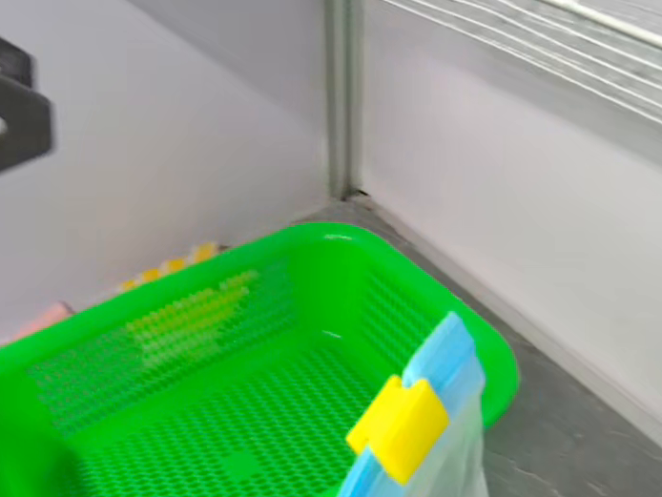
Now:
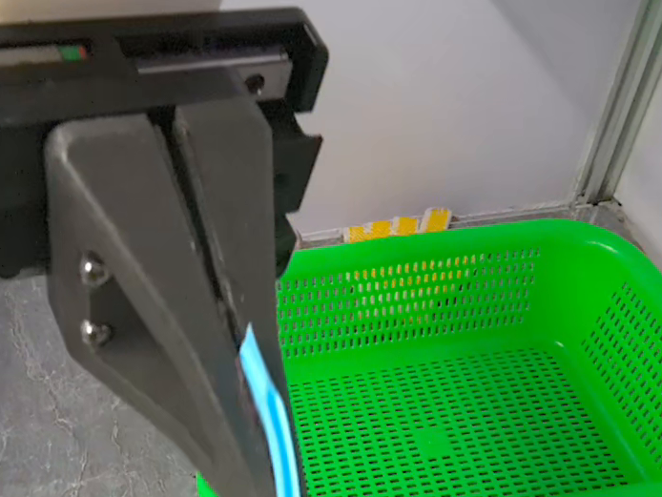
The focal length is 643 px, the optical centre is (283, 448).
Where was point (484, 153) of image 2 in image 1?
[229, 180]
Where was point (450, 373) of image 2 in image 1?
[245, 394]
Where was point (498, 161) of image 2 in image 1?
[245, 185]
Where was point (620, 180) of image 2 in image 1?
[360, 174]
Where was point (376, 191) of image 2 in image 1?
[143, 243]
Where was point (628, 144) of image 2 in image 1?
[355, 141]
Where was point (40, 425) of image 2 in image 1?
out of view
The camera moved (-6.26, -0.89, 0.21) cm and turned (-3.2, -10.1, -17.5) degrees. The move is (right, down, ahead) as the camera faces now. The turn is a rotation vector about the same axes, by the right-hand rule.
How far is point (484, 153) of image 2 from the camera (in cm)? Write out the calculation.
Same point in image 1: (229, 180)
Lens distortion: small, but non-square pixels can throw off triangulation
Depth by eye ~ 70.9 cm
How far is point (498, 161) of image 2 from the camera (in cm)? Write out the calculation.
Same point in image 1: (245, 185)
Lens distortion: small, but non-square pixels can throw off triangulation
Depth by eye ~ 71.9 cm
